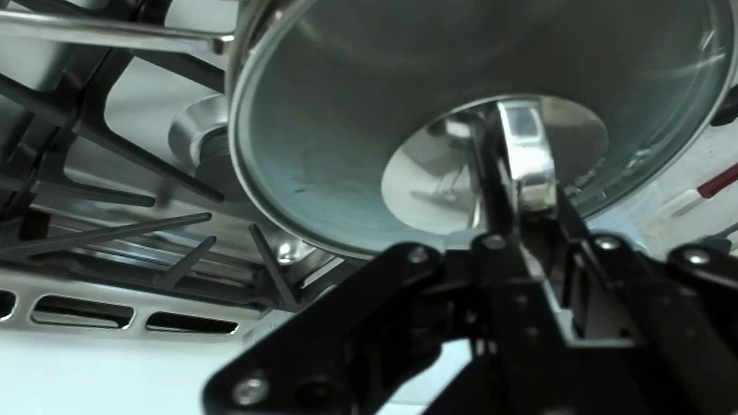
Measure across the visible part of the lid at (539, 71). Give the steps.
Actual size ≈ 16.7 cm
Edges: (237, 78), (733, 67)
Size in the image = sqrt((733 - 237)^2 + (78 - 67)^2) = 496 px
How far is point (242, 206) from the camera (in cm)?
44.5
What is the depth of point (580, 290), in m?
0.126
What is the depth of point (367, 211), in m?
0.204
